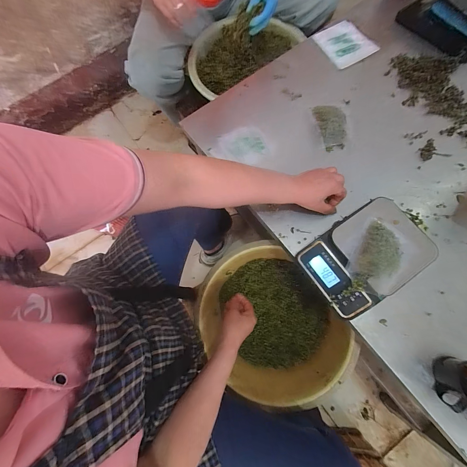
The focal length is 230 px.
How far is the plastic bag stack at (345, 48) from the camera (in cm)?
62.5
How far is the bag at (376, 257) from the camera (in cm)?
39.9
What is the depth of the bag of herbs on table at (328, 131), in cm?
54.5
